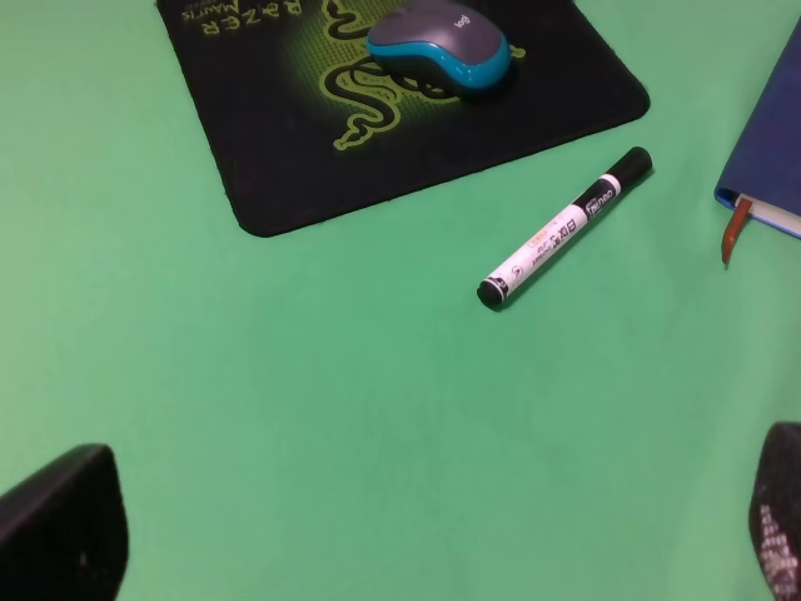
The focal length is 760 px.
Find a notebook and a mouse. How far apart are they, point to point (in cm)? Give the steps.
Notebook: at (760, 175), depth ≈ 45.0 cm
Mouse: at (443, 44), depth ≈ 48.0 cm
Offset across the image ≈ 20.3 cm
Depth offset = 48.0 - 45.0 = 3.0 cm
Total distance = √(offset across the image² + depth offset²) = √(20.3² + 3.0²) = 20.5 cm
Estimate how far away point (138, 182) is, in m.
0.463
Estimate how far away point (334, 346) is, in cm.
40.3
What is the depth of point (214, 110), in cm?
49.5
